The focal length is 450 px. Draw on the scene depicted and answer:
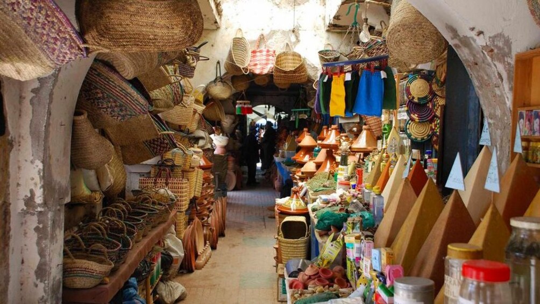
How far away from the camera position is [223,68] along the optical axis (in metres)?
7.18

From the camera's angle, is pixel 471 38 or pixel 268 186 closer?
pixel 471 38

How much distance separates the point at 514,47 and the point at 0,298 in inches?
97.9

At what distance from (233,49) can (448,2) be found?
15.8ft

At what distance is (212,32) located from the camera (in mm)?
7059

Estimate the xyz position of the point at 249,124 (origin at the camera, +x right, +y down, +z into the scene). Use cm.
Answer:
(-87, -120, 1942)

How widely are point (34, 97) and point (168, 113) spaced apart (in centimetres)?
341

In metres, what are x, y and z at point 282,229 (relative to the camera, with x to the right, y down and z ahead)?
(0.14, 0.87, 5.05)

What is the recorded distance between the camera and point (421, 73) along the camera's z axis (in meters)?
3.57

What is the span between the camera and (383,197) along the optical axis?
8.82ft

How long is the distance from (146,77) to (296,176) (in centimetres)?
397

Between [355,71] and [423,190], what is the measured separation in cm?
257

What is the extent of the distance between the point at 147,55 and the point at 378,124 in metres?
3.35

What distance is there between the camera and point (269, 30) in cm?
709

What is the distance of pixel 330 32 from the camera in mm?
7062

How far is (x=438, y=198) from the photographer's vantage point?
5.85ft

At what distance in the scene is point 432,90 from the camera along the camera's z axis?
3467 millimetres

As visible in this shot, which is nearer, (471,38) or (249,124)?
(471,38)

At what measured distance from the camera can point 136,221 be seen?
303 centimetres

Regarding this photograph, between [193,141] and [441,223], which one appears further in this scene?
[193,141]

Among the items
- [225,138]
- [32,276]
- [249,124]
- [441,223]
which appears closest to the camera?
[441,223]

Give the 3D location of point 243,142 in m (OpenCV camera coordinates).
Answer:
(-0.88, -0.30, 14.98)

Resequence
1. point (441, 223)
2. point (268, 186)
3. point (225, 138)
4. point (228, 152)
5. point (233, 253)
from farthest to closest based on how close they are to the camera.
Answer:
1. point (268, 186)
2. point (228, 152)
3. point (225, 138)
4. point (233, 253)
5. point (441, 223)
